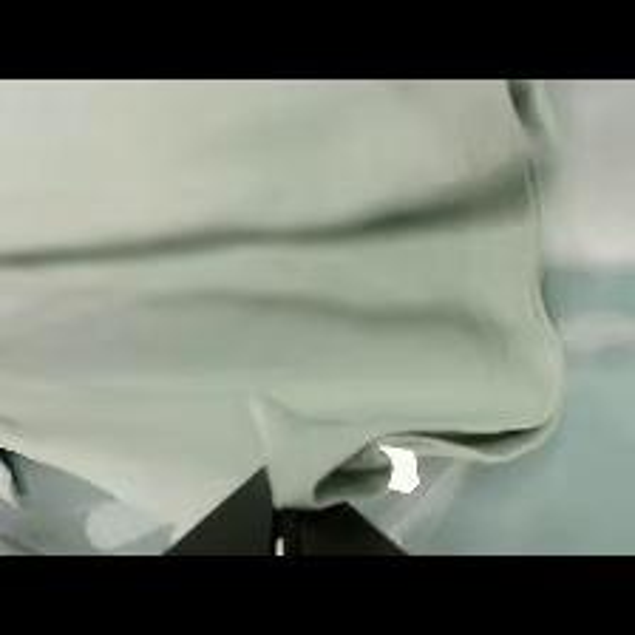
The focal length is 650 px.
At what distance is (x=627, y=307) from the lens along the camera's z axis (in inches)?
7.17

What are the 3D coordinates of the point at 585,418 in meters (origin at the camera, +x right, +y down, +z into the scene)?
(0.097, 0.020, 0.204)

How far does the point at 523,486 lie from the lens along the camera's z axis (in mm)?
228

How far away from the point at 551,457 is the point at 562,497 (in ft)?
0.050

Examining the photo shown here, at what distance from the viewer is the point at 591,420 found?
0.203 meters

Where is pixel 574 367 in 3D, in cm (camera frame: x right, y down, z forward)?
(9.1, 0.4, 19.9)

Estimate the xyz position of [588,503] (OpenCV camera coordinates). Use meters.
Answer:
(0.103, 0.050, 0.215)

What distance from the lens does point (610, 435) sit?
201 millimetres

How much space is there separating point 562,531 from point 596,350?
0.071 metres

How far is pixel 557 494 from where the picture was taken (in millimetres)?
221

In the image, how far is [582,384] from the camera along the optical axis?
0.200 m

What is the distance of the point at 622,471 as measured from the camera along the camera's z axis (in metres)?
0.204

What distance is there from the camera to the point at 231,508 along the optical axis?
0.512 feet

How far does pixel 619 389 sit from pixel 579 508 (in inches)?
1.89

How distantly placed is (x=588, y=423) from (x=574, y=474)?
0.81 inches

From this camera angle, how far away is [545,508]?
8.91 inches
